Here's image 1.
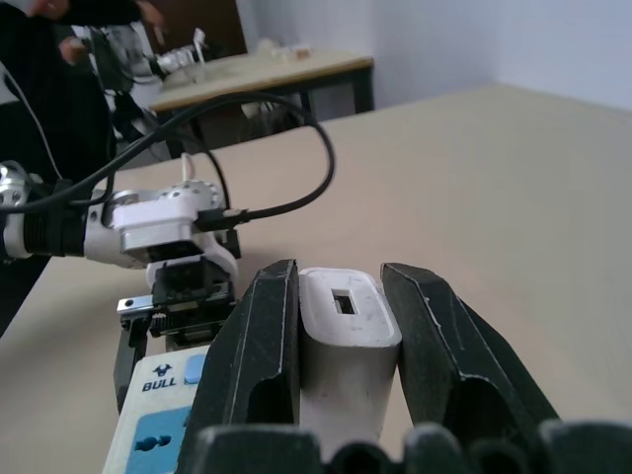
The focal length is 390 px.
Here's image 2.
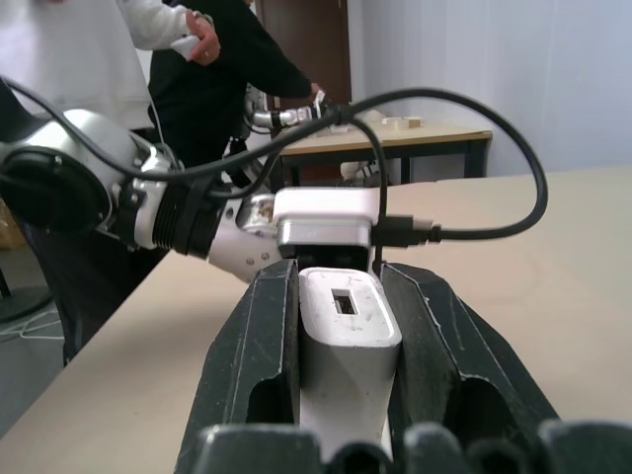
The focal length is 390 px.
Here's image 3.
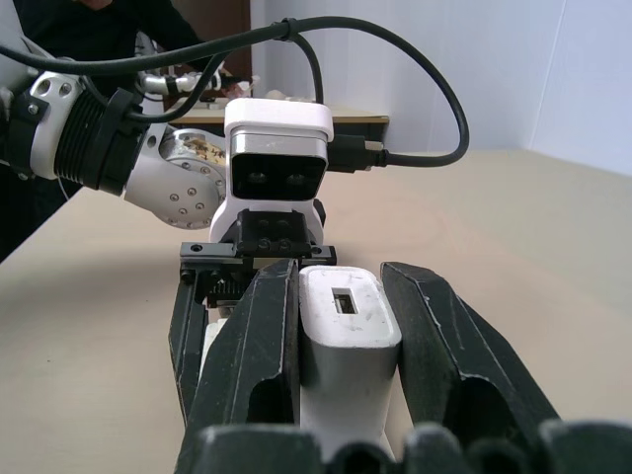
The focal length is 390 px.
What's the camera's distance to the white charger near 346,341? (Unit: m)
0.078

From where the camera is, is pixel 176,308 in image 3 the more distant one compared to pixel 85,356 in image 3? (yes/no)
no

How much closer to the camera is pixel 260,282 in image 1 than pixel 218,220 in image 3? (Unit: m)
0.123

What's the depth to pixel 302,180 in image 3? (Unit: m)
0.179

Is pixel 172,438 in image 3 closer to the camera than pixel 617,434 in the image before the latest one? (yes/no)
no

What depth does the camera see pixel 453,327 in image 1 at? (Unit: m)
0.067

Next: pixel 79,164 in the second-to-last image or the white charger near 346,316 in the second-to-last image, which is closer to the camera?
white charger near 346,316 in the second-to-last image

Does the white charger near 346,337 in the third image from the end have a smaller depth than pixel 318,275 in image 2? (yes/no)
yes

